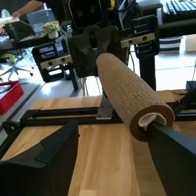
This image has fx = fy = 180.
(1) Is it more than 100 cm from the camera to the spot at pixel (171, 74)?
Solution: yes
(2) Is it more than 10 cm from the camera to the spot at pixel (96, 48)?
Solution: yes
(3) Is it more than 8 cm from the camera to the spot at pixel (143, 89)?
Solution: yes
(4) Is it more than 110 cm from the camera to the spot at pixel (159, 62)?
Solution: yes
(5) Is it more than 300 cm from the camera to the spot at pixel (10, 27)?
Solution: no
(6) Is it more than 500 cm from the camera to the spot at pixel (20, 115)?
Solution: no
